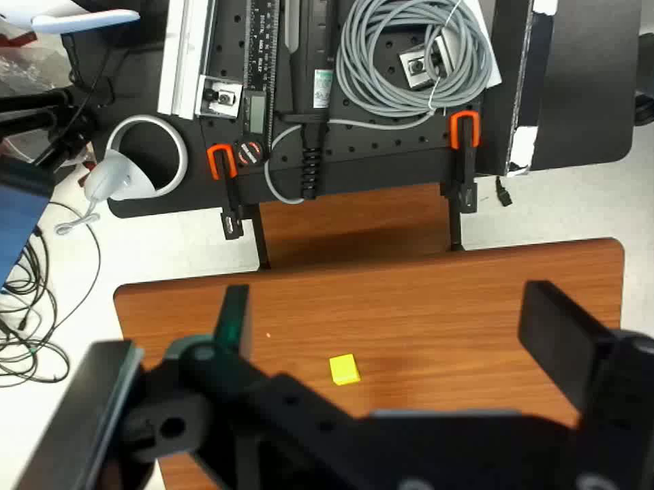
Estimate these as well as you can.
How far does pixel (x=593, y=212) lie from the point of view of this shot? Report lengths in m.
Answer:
1.27
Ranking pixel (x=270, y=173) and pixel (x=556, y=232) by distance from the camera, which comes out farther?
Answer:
pixel (x=556, y=232)
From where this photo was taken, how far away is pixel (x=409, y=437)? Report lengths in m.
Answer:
0.09
